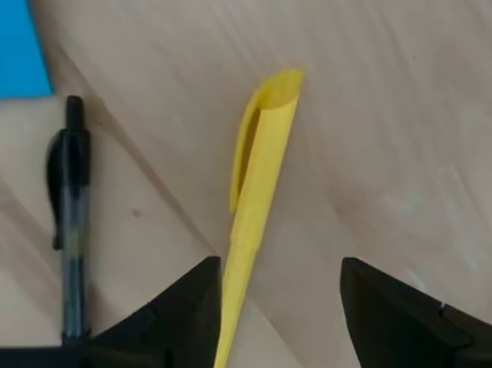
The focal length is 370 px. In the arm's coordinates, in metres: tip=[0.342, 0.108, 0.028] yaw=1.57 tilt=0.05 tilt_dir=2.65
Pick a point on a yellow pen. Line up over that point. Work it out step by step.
Yellow pen: at (259, 195)
Spot straight below the gripper: (269, 227)
Error right in the image ≈ -0.004 m
Error up in the image ≈ 0.015 m
Image right, in the arm's axes = (cos(yaw), sin(yaw)) = (cos(1.57), sin(1.57)) = (0.001, 1.000)
Image up, in the arm's axes = (-sin(yaw), cos(yaw)) = (-1.000, 0.001)
Move = error right * image right + error up * image up = -0.004 * (0.001, 1.000) + 0.015 * (-1.000, 0.001) = (-0.015, -0.004) m
Goal = tip + move = (0.342, 0.108) + (-0.015, -0.004) = (0.327, 0.104) m
Distance to move = sqrt((-0.015)^2 + (-0.004)^2) = 0.016 m
Already lined up (within 0.02 m)? 0.016 < 0.02, so yes
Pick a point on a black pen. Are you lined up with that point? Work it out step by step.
Black pen: at (68, 229)
Spot straight below the gripper: (269, 227)
Error right in the image ≈ -0.074 m
Error up in the image ≈ 0.002 m
Image right, in the arm's axes = (cos(yaw), sin(yaw)) = (cos(1.57), sin(1.57)) = (0.001, 1.000)
Image up, in the arm's axes = (-sin(yaw), cos(yaw)) = (-1.000, 0.001)
Move = error right * image right + error up * image up = -0.074 * (0.001, 1.000) + 0.002 * (-1.000, 0.001) = (-0.002, -0.074) m
Goal = tip + move = (0.342, 0.108) + (-0.002, -0.074) = (0.340, 0.034) m
Distance to move = sqrt((-0.002)^2 + (-0.074)^2) = 0.074 m
Lined up (within 0.02 m)? 0.074 >= 0.02, so no
